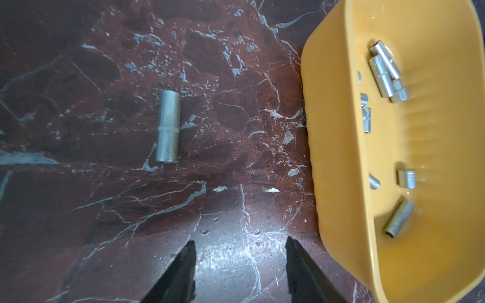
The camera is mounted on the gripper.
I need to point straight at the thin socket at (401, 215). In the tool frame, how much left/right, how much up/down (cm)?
right: 18.6cm; down: 6.4cm
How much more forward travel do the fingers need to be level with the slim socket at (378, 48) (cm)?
roughly 15.4cm
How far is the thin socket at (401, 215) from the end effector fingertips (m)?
roughly 0.213m
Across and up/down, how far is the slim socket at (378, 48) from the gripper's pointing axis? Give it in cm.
right: 15.2cm; up: 9.8cm
